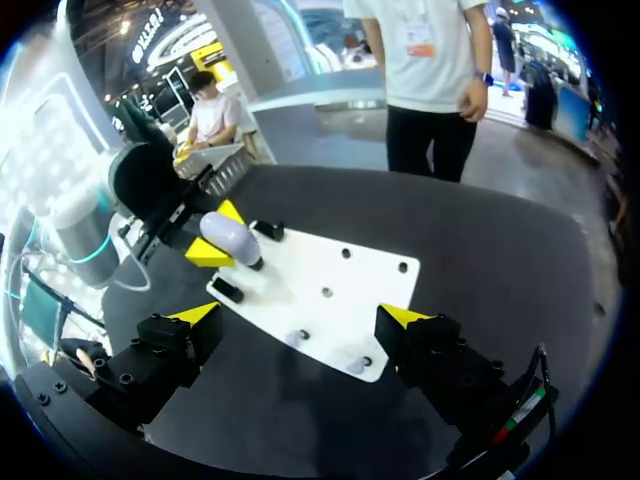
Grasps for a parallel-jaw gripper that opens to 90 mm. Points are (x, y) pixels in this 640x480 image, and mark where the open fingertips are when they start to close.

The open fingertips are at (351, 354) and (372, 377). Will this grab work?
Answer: Yes

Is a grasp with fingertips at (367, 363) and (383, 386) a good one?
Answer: No

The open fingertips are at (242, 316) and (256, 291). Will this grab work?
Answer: No

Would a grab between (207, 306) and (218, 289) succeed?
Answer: No

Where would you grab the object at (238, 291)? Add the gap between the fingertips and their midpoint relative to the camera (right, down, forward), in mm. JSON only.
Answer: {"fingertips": [[224, 304], [238, 282]], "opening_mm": 42, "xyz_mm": [-118, 92, 304]}

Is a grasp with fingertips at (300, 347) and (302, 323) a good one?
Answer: Yes

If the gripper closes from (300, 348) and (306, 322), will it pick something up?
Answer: Yes

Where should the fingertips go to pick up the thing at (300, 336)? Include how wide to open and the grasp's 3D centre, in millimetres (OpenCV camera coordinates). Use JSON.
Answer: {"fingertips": [[301, 314], [301, 356]], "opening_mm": 53, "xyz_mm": [-7, 120, 232]}

